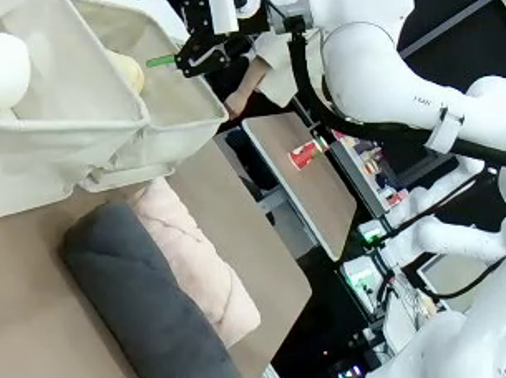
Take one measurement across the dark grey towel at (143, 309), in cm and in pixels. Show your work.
Physical size ≈ 7.7 cm
Edges: (111, 331), (179, 286)
Size in the image = √((179 - 111)² + (331 - 286)²) = 82 px
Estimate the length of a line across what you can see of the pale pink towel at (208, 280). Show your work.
Physical size ≈ 20.9 cm
Edges: (140, 190), (247, 332)
Size in the image = √((247 - 140)² + (332 - 190)²) = 178 px
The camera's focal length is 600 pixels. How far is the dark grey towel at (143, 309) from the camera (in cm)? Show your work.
Distance = focal length · physical size / size in the image = 600 · 7.7 / 82 = 56.3 cm
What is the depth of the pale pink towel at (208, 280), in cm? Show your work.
Distance = focal length · physical size / size in the image = 600 · 20.9 / 178 = 70.4 cm
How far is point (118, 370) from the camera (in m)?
0.569
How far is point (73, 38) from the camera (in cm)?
61.0
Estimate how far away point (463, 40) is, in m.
3.831
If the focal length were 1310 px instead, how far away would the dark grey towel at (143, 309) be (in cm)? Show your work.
Distance = focal length · physical size / size in the image = 1310 · 7.7 / 82 = 123.0 cm
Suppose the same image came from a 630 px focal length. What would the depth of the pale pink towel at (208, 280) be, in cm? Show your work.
Distance = focal length · physical size / size in the image = 630 · 20.9 / 178 = 74.0 cm
